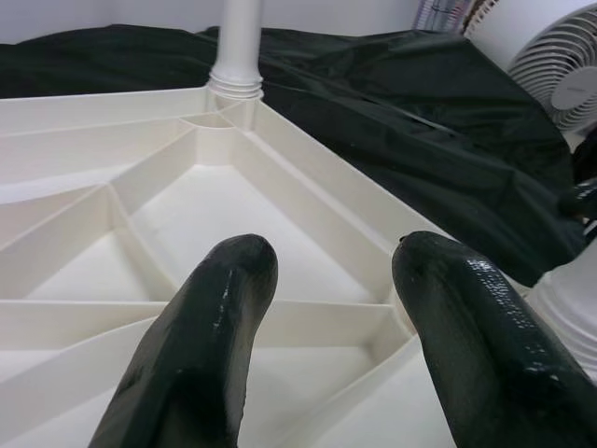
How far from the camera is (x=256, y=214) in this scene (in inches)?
11.45

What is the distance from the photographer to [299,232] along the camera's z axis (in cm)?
28.5

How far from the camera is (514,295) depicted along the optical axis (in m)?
0.066

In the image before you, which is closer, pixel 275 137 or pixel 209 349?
pixel 209 349

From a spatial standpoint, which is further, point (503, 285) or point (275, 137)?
point (275, 137)

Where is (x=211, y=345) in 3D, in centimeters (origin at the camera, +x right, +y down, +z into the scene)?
(-1.4, 1.9, 5.8)

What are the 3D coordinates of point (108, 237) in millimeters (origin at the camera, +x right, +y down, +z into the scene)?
(-117, 8, 232)

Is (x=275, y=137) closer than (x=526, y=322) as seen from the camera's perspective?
No

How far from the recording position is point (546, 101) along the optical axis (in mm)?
699

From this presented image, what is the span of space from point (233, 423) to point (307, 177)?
252 millimetres

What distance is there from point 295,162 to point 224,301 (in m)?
0.259

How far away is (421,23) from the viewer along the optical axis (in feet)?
2.792

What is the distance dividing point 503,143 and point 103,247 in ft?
1.997

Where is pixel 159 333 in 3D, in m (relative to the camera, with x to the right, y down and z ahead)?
(-0.023, 0.018, 0.063)

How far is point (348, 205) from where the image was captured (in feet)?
0.935

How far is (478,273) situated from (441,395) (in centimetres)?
2.5

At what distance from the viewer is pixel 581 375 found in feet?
0.187

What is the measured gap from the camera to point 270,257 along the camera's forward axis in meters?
0.095

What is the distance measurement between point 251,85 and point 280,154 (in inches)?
3.06

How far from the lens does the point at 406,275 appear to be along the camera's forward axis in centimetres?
9.4
